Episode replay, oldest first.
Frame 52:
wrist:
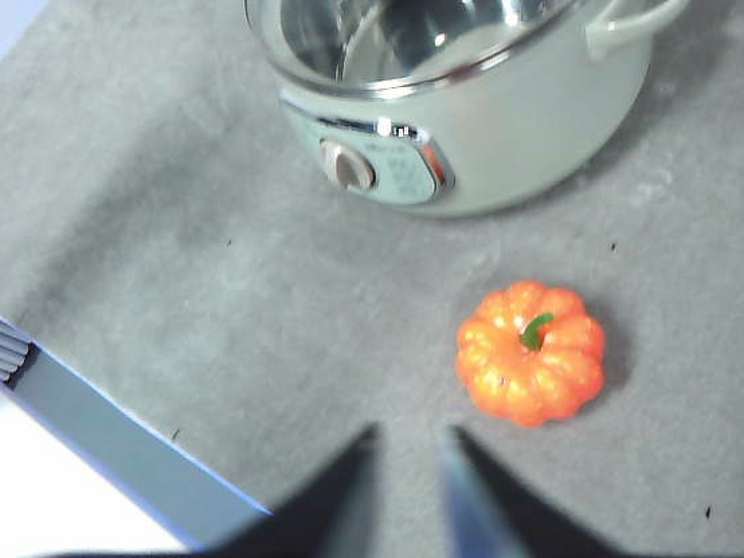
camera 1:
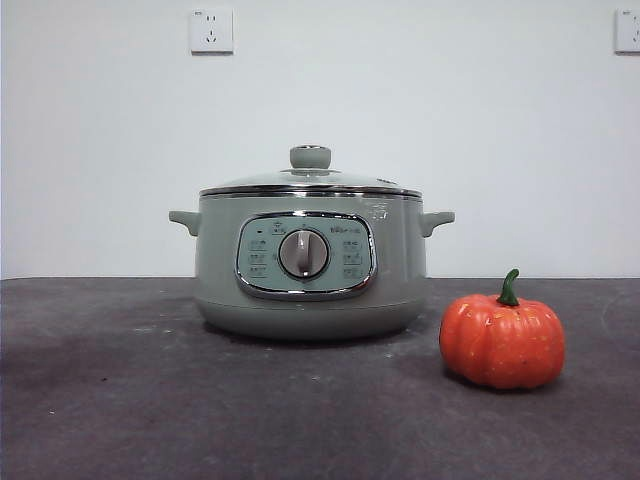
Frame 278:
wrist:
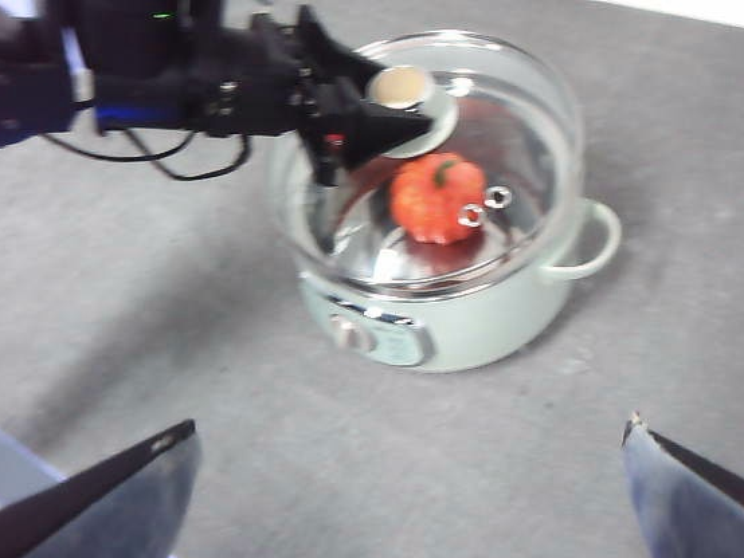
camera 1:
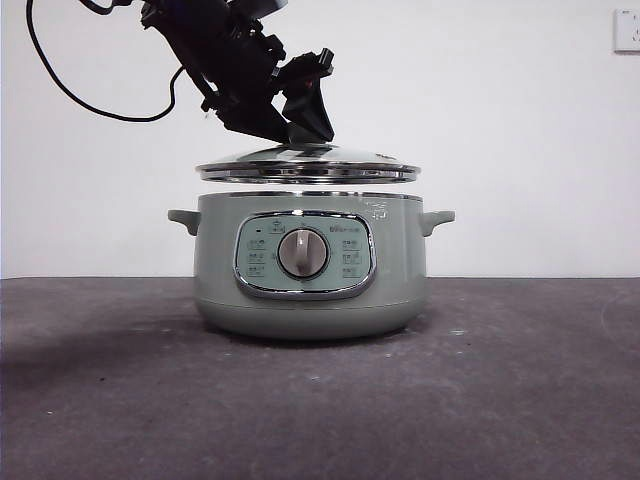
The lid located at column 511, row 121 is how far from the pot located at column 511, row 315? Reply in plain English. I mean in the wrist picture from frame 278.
Around 17.6 cm, point to point.

